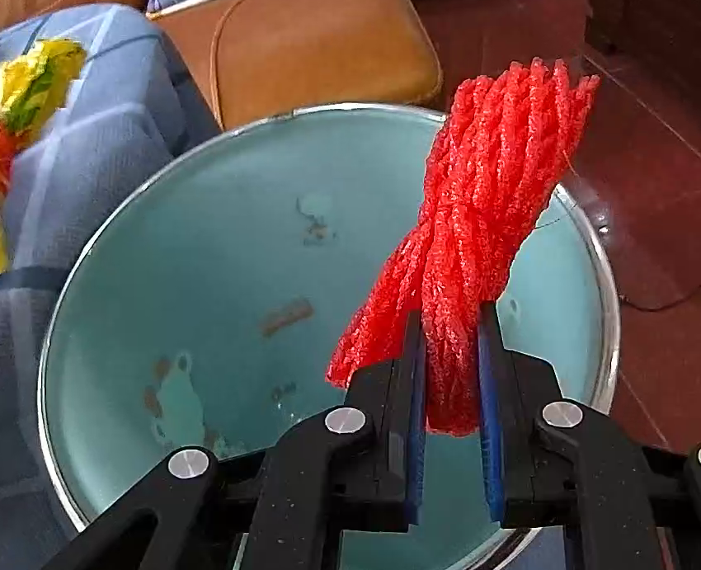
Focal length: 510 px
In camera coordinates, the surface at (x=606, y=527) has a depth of 5.3 cm.
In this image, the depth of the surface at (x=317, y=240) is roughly 29.3 cm.
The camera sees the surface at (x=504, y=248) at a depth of 12.1 cm.
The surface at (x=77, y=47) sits 13.7 cm from the camera.
